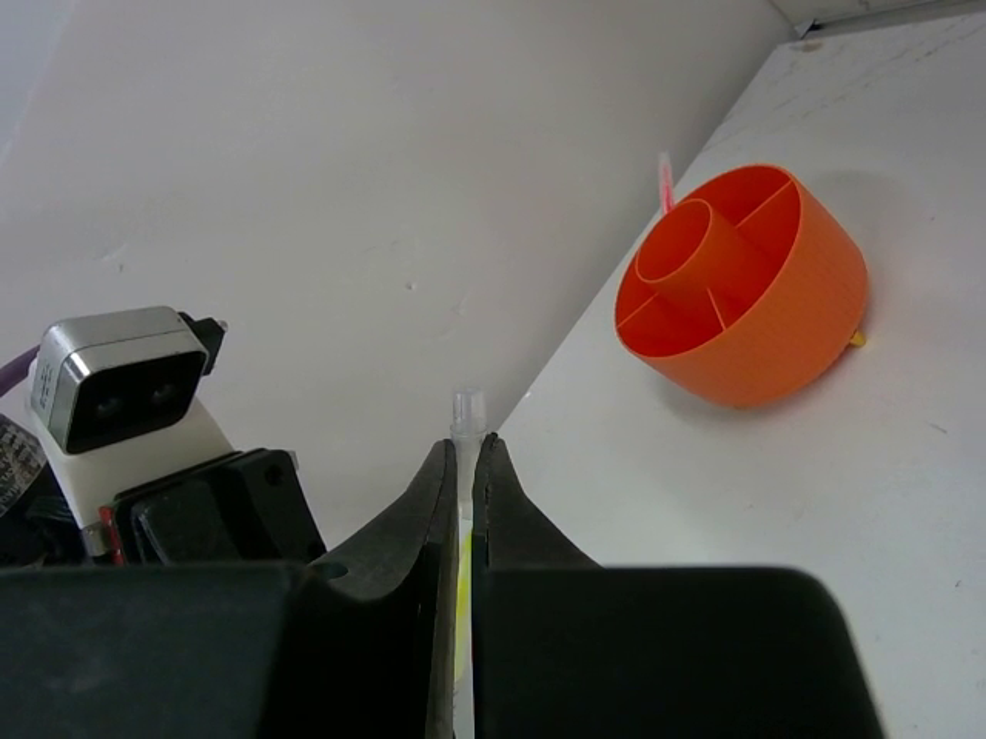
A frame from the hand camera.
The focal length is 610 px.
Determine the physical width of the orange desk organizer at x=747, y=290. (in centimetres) Looks like 13.4 cm.
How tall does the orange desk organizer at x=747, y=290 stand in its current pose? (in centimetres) It stands 12.2 cm high.
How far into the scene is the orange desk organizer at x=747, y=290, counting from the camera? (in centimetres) Looks like 37.1 cm.
